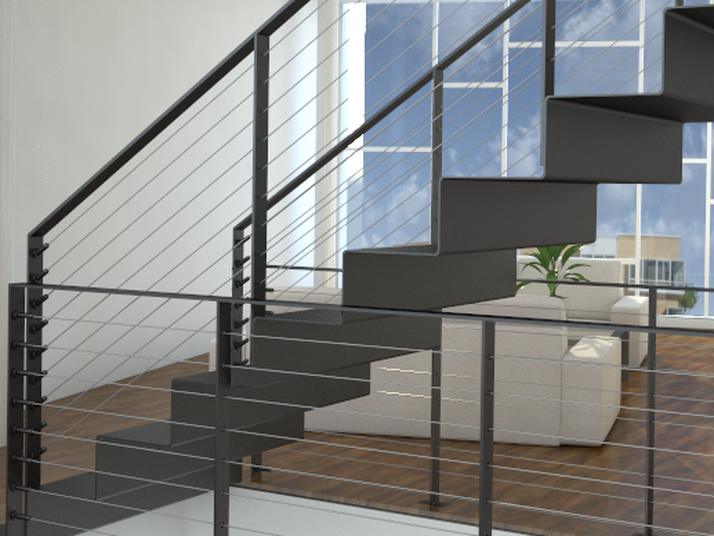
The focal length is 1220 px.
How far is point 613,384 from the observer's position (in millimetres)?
4959

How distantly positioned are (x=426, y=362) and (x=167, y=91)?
2.59 metres

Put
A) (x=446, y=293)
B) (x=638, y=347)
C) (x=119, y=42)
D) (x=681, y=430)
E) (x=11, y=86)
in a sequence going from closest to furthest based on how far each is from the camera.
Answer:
1. (x=446, y=293)
2. (x=11, y=86)
3. (x=681, y=430)
4. (x=119, y=42)
5. (x=638, y=347)

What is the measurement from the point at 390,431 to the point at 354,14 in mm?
5274

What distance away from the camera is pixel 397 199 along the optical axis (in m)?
9.41

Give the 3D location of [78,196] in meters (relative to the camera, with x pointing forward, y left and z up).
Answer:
(3.20, 0.72, 0.19)

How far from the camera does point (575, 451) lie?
4.59m

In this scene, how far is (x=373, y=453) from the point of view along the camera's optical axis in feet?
14.9

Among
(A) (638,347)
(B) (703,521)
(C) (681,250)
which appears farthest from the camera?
(C) (681,250)

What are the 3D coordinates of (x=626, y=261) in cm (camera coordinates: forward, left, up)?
(893, -198, 4)

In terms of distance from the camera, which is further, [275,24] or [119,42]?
[119,42]

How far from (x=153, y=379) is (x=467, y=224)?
149 inches

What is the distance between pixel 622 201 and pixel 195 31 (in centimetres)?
361

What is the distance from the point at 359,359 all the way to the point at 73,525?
93 cm

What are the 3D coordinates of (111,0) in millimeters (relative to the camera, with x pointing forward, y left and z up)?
(5964, 1192, 1299)

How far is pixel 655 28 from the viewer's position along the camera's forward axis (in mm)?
8798

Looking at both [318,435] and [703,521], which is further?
[318,435]

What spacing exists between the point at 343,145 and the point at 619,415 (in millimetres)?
2191

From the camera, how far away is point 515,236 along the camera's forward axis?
116 inches

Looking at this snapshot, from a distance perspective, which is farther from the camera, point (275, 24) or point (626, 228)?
point (626, 228)

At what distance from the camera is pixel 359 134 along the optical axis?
378cm

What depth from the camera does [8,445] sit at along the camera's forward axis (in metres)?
3.26

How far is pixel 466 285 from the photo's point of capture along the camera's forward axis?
3268 mm
